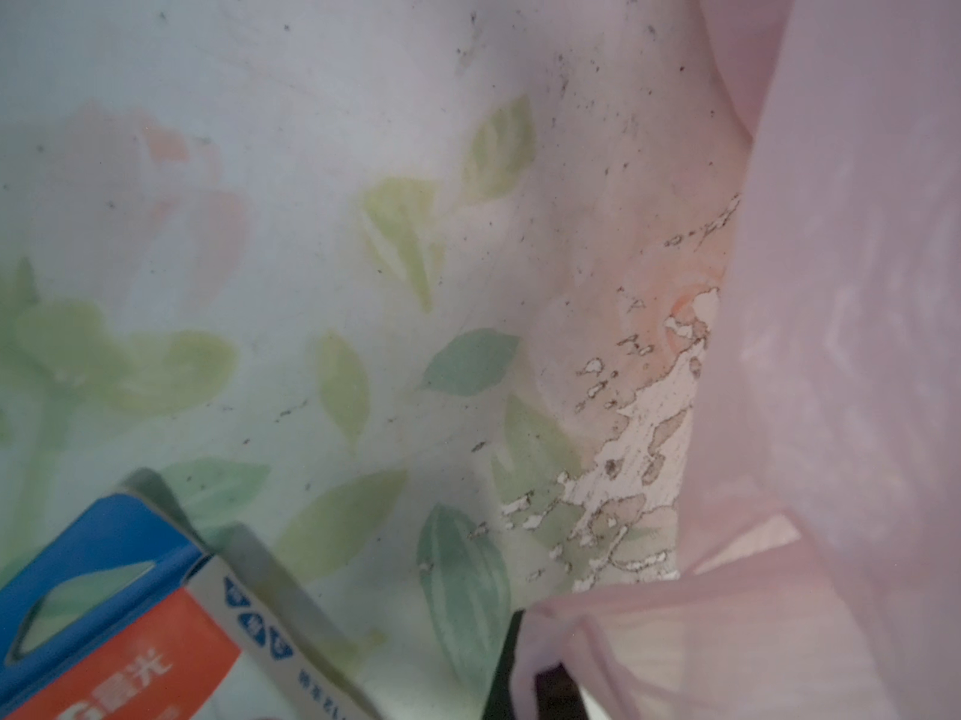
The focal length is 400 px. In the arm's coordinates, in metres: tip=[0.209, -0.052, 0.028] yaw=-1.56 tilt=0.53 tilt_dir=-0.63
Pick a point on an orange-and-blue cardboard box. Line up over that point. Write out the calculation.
Orange-and-blue cardboard box: pixel (182, 648)
Where the gripper would land: (500, 581)
Offset right in the image ≈ -0.068 m
Offset up in the image ≈ 0.006 m, ignoring height (the point only appears below the landing spot because of the viewpoint)
Image right, in the arm's axes = (cos(yaw), sin(yaw)) = (cos(-1.56), sin(-1.56)) = (0.011, -1.000)
Image up, in the arm's axes = (-sin(yaw), cos(yaw)) = (1.000, 0.011)
Move = offset right × image right + offset up × image up = -0.068 × (0.011, -1.000) + 0.006 × (1.000, 0.011) = (0.005, 0.068) m
Target = tip + move = (0.209, -0.052) + (0.005, 0.068) = (0.214, 0.016) m
Length of the move = √(0.005² + 0.068²) = 0.068 m
Lined up before moving (within 0.02 m)? 0.068 ≥ 0.02, so no
